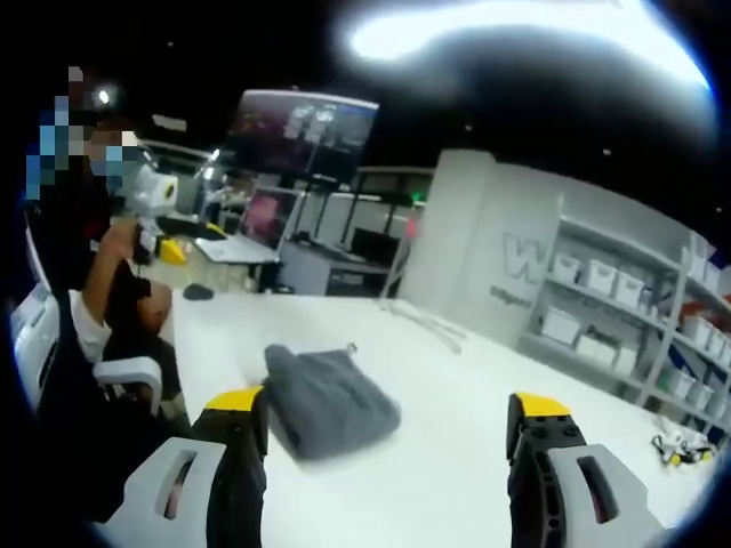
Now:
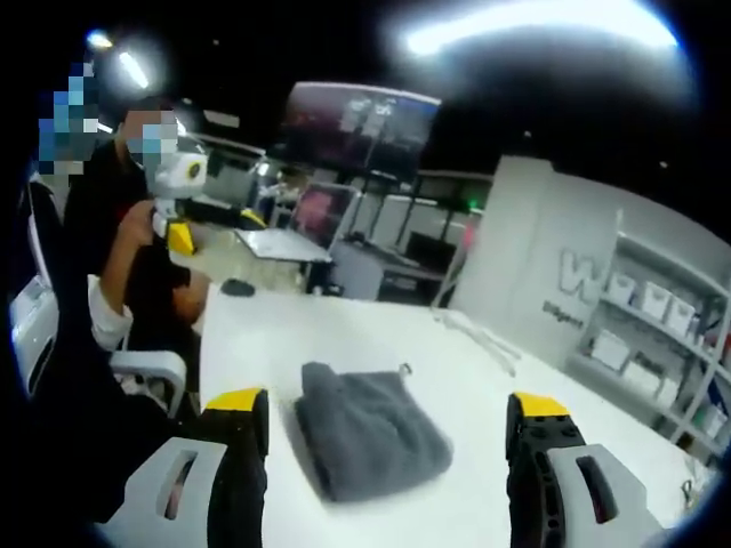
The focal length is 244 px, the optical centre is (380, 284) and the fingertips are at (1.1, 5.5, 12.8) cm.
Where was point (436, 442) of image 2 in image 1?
[384, 402]
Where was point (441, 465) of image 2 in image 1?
[391, 418]
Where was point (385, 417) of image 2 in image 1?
[338, 384]
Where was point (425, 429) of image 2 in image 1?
[373, 393]
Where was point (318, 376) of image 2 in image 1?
[279, 357]
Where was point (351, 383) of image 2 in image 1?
[307, 360]
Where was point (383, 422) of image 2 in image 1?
[337, 389]
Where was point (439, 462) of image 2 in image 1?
[389, 416]
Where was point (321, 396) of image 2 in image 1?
[283, 372]
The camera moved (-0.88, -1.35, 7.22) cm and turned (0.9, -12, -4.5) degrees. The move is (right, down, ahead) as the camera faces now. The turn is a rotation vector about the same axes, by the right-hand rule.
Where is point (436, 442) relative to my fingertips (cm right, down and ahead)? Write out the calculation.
Same point in image 1: (384, 402)
Lens distortion: too large to triangulate
Estimated depth ≈ 26.5 cm
Right of the camera ≈ 7.4 cm
Down from the camera ≈ 20.6 cm
Offset = (right, down, depth) − fingertips = (7.4, 20.6, 26.5) − (1.1, 5.5, 12.8) = (6.3, 15.1, 13.7) cm
Would closing now pinch that exact spot? no
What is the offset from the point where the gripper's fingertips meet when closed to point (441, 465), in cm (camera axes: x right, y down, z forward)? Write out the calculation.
Same point in image 1: (391, 418)
Lens distortion: too large to triangulate
Estimated depth ≈ 23.9 cm
Right of the camera ≈ 7.7 cm
Down from the camera ≈ 22.8 cm
Offset = (right, down, depth) − fingertips = (7.7, 22.8, 23.9) − (1.1, 5.5, 12.8) = (6.6, 17.3, 11.1) cm
Would closing now pinch that exact spot? no
